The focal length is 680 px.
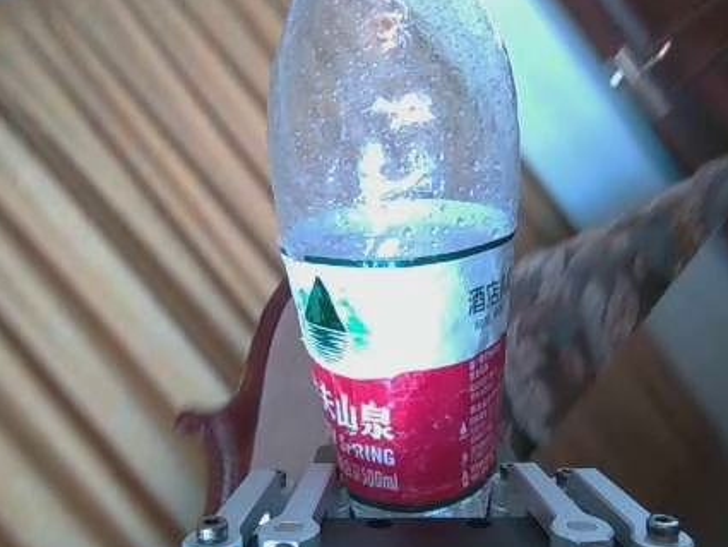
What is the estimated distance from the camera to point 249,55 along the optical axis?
258.2cm

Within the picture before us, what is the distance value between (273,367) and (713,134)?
1.498 metres

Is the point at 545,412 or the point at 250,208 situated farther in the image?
the point at 250,208

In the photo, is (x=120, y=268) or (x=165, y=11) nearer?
(x=120, y=268)

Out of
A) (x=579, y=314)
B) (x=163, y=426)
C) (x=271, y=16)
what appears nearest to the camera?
(x=579, y=314)

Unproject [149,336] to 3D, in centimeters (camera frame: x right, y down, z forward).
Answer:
(-65.2, 19.5, 206.2)

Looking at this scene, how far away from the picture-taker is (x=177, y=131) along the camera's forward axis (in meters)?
2.375

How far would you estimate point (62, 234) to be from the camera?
6.759ft

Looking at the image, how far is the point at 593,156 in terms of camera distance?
223.4 centimetres

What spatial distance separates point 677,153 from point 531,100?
1.673 ft

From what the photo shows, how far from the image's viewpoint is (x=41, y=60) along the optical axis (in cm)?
223.9

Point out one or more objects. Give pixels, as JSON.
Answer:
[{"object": "bottle", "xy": [394, 227]}]

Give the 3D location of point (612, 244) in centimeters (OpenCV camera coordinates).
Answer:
(45.2, -5.3, 121.9)

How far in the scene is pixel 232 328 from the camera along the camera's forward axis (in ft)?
7.365

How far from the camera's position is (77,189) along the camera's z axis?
2141 millimetres

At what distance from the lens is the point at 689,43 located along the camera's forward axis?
207.6 centimetres

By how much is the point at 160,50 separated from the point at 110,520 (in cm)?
158.5

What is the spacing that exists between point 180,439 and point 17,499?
1.491ft
